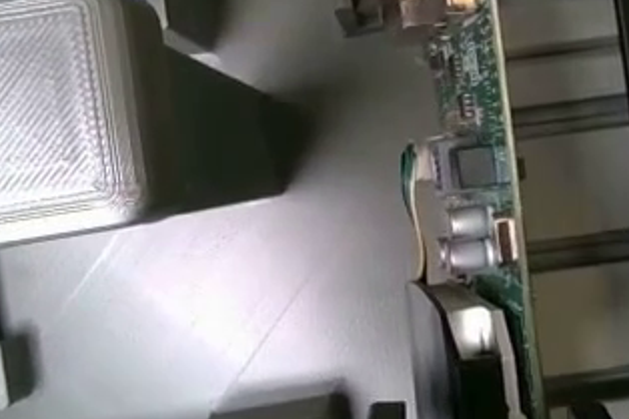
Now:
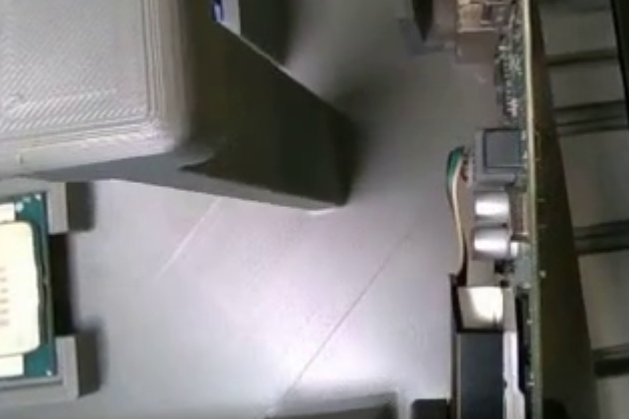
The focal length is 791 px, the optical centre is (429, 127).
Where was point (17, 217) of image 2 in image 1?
out of view
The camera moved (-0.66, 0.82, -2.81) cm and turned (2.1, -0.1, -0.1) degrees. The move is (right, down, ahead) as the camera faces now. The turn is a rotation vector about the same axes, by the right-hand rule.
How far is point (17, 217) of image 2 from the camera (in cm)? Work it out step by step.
In image 1: out of view, so can't triangulate
Estimated depth ≈ 23.9 cm
